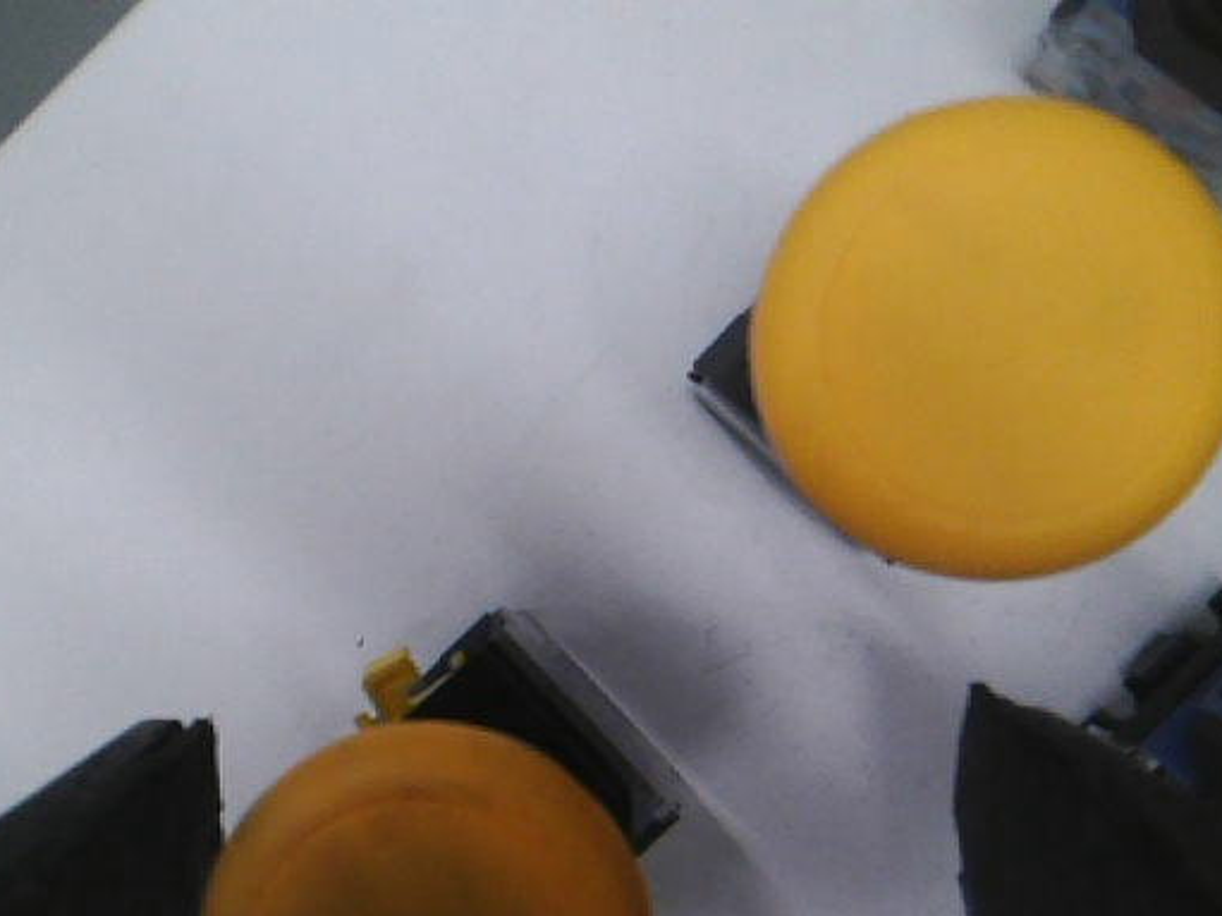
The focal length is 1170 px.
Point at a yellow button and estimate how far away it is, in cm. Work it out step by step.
Position in the image: (1000, 316)
Edges: (1000, 99), (1000, 575)
Span in pixels = 575 - 99 = 476 px
Actual span ≈ 3.7 cm
Distance from the camera = focal length × actual span / span in pixels = 1170 × 3.7 / 476 = 9.1 cm
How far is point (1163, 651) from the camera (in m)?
0.157
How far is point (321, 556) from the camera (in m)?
0.170
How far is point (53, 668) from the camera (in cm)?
17.3
